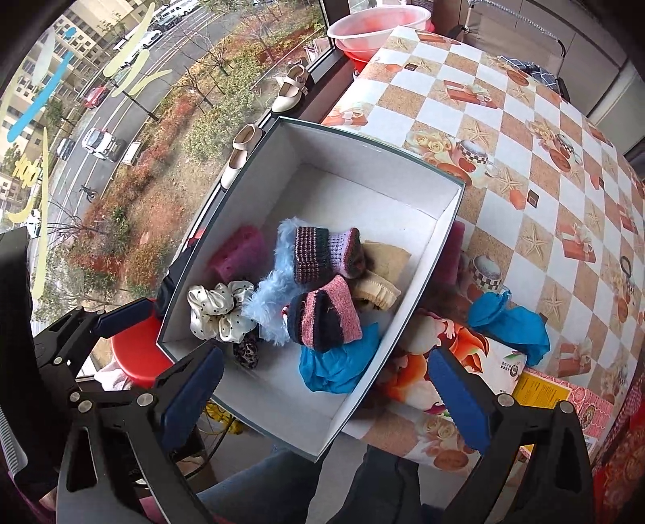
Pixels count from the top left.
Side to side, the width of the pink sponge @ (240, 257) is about 6.5 cm.
